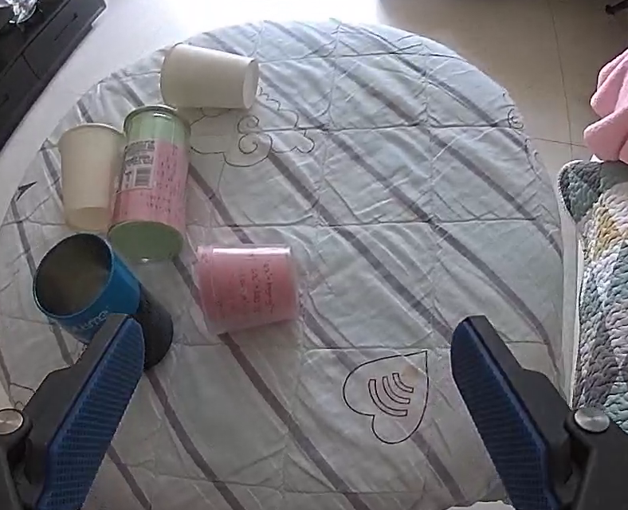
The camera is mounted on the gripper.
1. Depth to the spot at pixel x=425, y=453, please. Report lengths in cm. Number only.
31.9
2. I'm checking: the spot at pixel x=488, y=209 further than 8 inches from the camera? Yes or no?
yes
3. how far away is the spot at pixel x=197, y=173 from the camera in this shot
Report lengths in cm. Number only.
46.5
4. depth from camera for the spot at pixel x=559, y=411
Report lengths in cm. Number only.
8.5
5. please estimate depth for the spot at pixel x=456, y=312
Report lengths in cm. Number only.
36.3
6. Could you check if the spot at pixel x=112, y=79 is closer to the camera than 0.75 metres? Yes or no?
yes
